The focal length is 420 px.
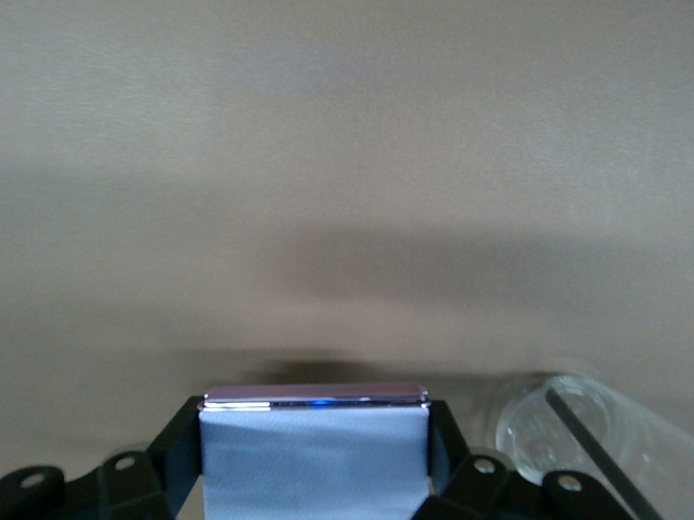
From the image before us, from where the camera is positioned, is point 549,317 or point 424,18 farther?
point 549,317

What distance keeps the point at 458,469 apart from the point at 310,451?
2.03 inches

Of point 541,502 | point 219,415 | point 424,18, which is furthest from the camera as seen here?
point 424,18

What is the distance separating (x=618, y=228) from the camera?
0.589 feet

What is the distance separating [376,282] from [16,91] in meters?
0.157

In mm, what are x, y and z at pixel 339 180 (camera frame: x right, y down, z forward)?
(-4, -33, 170)

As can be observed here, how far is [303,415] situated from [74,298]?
0.370ft

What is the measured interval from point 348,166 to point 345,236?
0.029 m

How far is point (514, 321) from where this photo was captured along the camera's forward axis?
0.186m

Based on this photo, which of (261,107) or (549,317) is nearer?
(261,107)

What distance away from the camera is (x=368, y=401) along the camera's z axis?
138 mm

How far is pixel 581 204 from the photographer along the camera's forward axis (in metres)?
0.177

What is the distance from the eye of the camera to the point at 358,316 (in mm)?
182

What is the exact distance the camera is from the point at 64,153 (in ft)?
0.534

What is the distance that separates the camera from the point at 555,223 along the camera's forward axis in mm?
178

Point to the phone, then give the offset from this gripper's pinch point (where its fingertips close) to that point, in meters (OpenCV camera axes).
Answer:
(311,455), offset (-0.002, 0.004, -0.026)

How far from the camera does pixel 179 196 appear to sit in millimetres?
168

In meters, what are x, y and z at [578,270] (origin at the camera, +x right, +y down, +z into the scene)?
(0.100, 0.004, 0.182)
